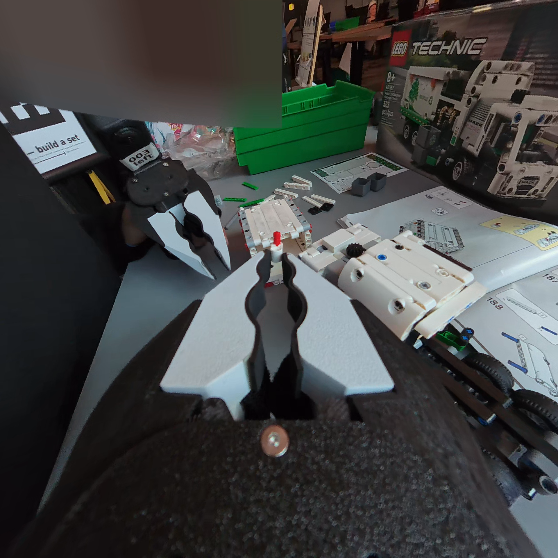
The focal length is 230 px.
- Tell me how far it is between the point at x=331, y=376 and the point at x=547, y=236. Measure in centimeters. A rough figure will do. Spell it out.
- Thirty-three centimetres.
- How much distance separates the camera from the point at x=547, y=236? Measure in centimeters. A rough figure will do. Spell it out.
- Twenty-five centimetres.
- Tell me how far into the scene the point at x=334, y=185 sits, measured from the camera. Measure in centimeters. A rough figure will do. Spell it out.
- Forty-four centimetres.
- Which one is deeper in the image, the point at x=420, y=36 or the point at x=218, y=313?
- The point at x=420, y=36.
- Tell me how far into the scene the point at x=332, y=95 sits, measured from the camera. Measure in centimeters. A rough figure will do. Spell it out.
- Sixty-one centimetres.
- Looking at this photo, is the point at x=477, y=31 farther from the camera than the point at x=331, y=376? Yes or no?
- Yes.
